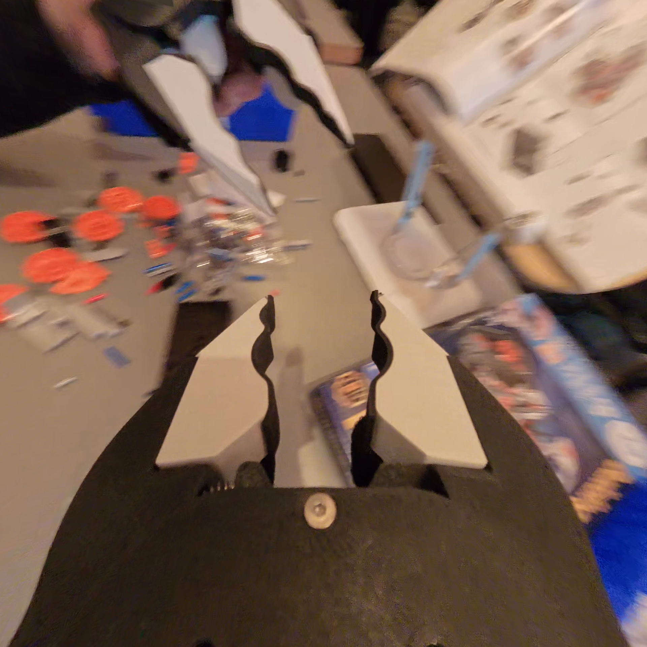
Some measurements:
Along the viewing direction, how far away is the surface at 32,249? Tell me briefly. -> Approximately 11.5 in.
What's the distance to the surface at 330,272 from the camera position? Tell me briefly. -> Roughly 14.8 in from the viewpoint.
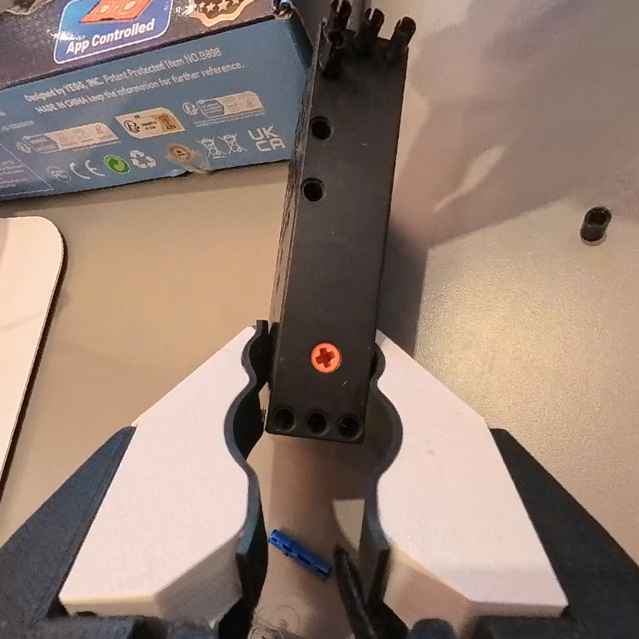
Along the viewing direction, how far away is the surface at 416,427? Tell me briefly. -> Approximately 3.6 in.
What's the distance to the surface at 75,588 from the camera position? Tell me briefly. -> Roughly 2.3 in from the viewpoint.
